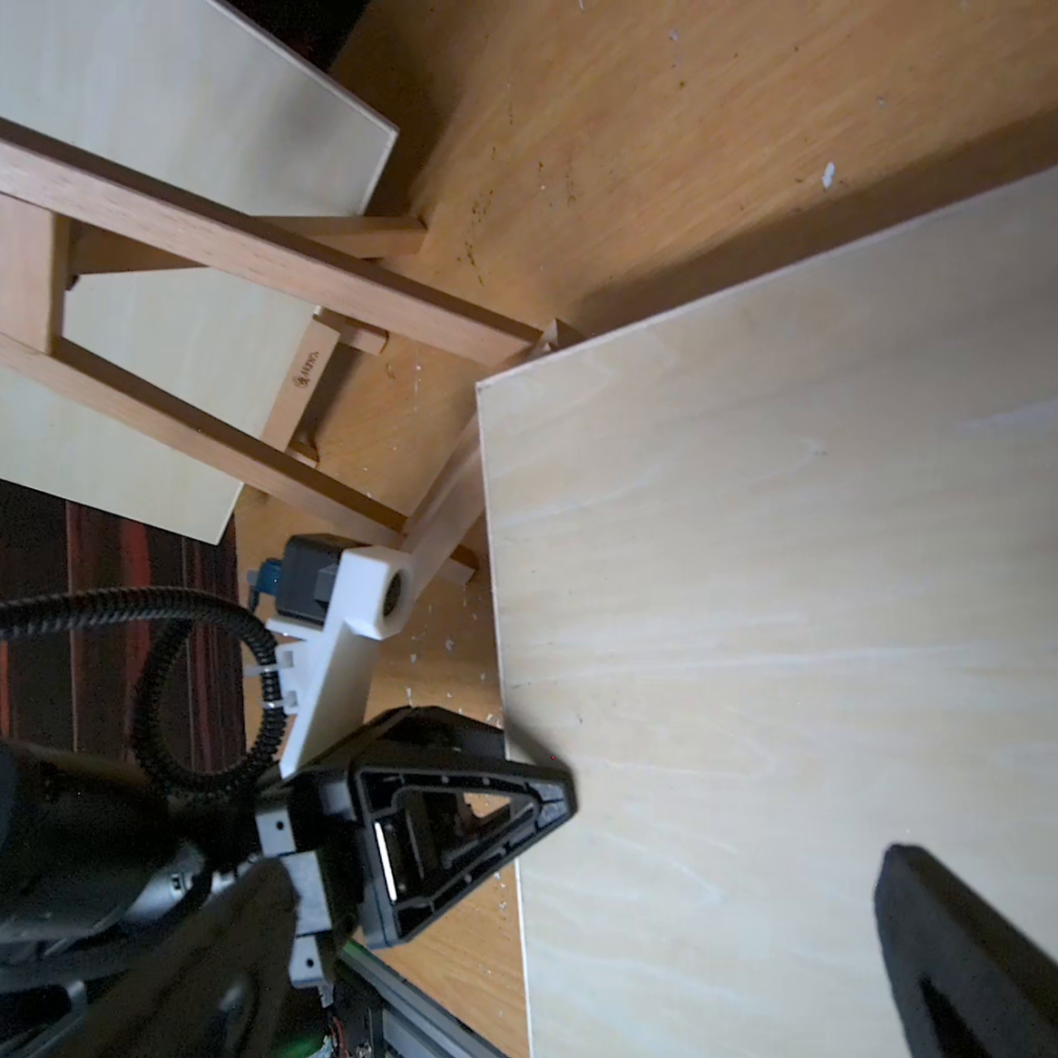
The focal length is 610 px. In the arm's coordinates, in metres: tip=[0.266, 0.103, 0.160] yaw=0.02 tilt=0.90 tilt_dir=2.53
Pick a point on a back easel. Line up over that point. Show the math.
Back easel: at (83, 217)
Where the gripper would land: (860, 736)
Gap right in the picture ≈ -0.201 m
Gap up in the picture ≈ 0.157 m
Picture right, in the arm's axes = (cos(yaw), sin(yaw)) = (cos(0.02), sin(0.02)) = (1.000, 0.020)
Picture up, in the arm's axes = (-sin(yaw), cos(yaw)) = (-0.020, 1.000)
Move = gap right × picture right + gap up × picture up = -0.201 × (1.000, 0.020) + 0.157 × (-0.020, 1.000) = (-0.204, 0.153) m
New position = tip + move = (0.266, 0.103) + (-0.204, 0.153) = (0.062, 0.256) m
Length of the move = √((-0.204)² + 0.153²) = 0.255 m
Lined up before moving (within 0.02 m)? 0.255 ≥ 0.02, so no
